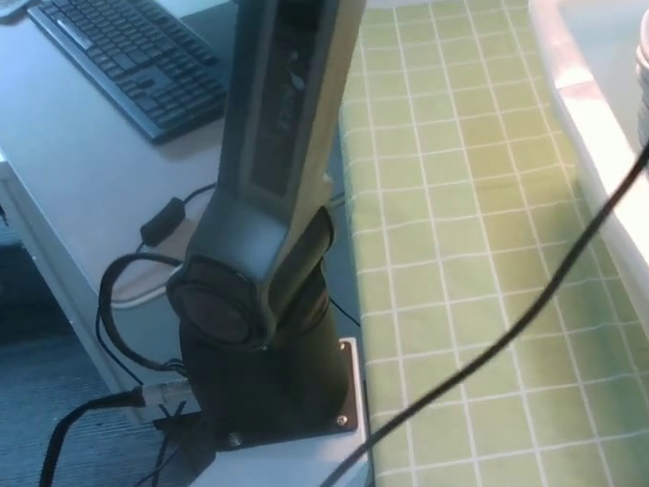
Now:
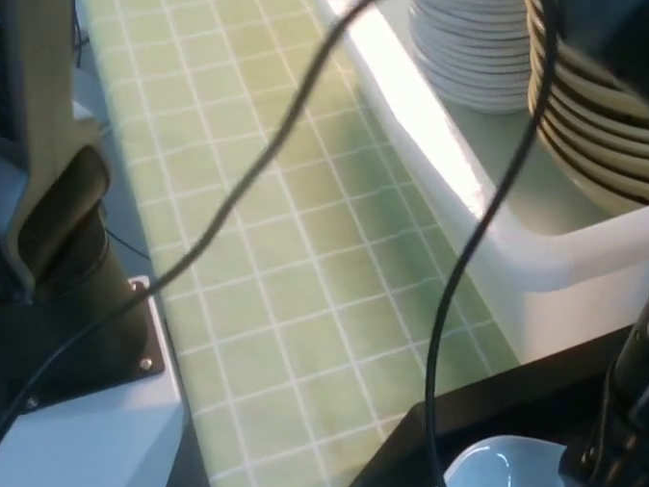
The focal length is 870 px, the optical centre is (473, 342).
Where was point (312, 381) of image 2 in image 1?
[493, 461]
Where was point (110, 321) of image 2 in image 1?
[317, 375]
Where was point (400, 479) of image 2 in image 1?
out of view
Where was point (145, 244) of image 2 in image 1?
[358, 309]
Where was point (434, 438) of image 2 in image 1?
out of view
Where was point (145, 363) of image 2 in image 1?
[341, 419]
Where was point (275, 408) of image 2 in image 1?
[454, 482]
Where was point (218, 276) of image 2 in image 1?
[418, 346]
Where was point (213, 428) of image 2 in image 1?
out of view
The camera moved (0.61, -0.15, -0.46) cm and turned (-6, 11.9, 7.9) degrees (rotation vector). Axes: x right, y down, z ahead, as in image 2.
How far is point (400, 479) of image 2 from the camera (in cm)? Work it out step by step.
Match in image 1: out of view, so can't triangulate
Estimated depth ≈ 43.7 cm
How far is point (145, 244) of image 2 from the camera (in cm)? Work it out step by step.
Match in image 1: (358, 309)
Lens distortion: small
Corrected for the turn = (358, 309) rotated by (6, -11.9, -7.9) degrees = (154, 243)
Parallax in x = 154 - 145 = 9 px, too small to triangulate
Estimated depth ≈ 55.6 cm
